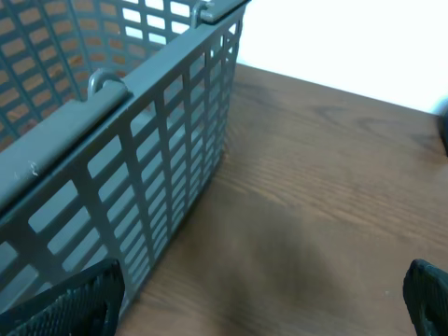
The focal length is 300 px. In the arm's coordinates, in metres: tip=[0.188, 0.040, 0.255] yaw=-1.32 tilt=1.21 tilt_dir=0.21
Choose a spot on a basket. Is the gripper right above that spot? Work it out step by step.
Basket: pixel (82, 189)
Going straight down, the gripper lands: below the image
Gap right in the image: about -0.086 m
Gap up in the image: about 0.054 m
Image right, in the arm's axes = (cos(yaw), sin(yaw)) = (cos(-1.32), sin(-1.32)) = (0.248, -0.969)
Image up, in the arm's axes = (-sin(yaw), cos(yaw)) = (0.969, 0.248)
Move = gap right * image right + gap up * image up = -0.086 * (0.248, -0.969) + 0.054 * (0.969, 0.248) = (0.031, 0.097) m
Goal = tip + move = (0.188, 0.040) + (0.031, 0.097) = (0.219, 0.137) m
Length of the move = sqrt(0.031^2 + 0.097^2) = 0.102 m
Lined up (within 0.02 m)? 0.102 >= 0.02, so no
